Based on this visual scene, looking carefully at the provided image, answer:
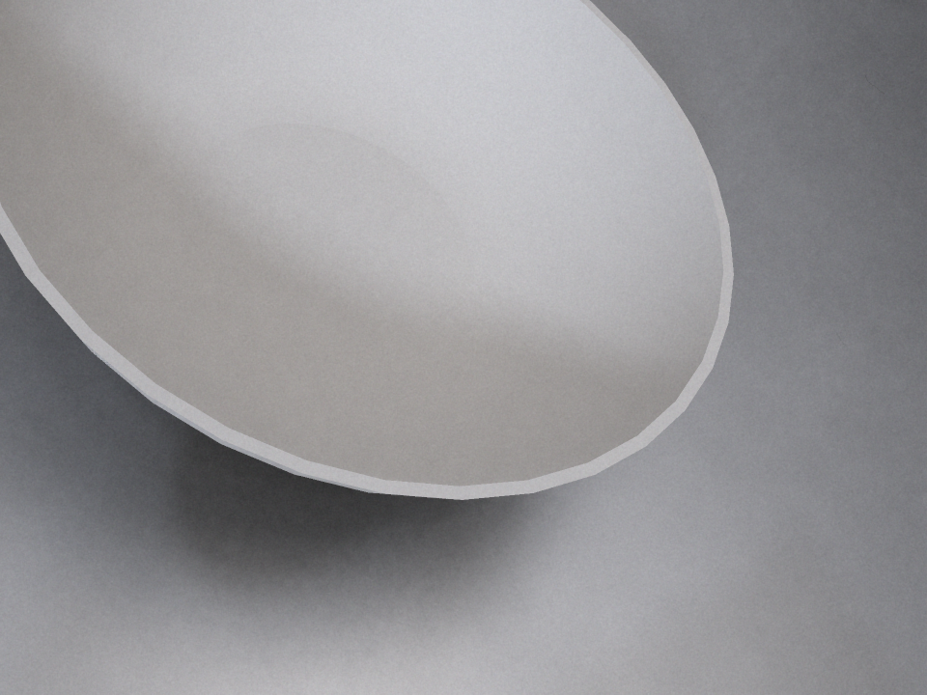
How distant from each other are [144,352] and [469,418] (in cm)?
8.0

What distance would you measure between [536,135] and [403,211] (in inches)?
1.85

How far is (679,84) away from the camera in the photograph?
0.433 m

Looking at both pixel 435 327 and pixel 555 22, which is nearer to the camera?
pixel 435 327

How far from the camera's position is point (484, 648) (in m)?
0.289

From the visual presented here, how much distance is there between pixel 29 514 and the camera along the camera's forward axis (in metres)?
0.264

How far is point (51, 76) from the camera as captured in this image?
296 millimetres

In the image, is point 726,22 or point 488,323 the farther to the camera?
point 726,22

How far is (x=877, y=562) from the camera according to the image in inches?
13.79

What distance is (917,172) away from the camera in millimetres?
462

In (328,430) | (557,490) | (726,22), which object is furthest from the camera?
(726,22)

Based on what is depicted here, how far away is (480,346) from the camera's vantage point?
1.082ft

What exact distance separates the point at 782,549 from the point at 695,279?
78mm

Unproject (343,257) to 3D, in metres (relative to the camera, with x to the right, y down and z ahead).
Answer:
(-0.031, -0.024, 0.329)

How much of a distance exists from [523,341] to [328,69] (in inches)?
3.83

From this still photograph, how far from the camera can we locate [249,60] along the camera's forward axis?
0.346 meters

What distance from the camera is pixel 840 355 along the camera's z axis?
0.391 metres

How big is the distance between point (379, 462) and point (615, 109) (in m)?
0.135

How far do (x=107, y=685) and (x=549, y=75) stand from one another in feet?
0.676

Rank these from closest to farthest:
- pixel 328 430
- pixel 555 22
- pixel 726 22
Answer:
pixel 328 430
pixel 555 22
pixel 726 22

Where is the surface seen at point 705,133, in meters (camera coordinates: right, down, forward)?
(0.081, -0.072, 0.424)

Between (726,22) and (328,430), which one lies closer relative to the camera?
(328,430)

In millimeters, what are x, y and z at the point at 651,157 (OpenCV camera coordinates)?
(52, -52, 348)
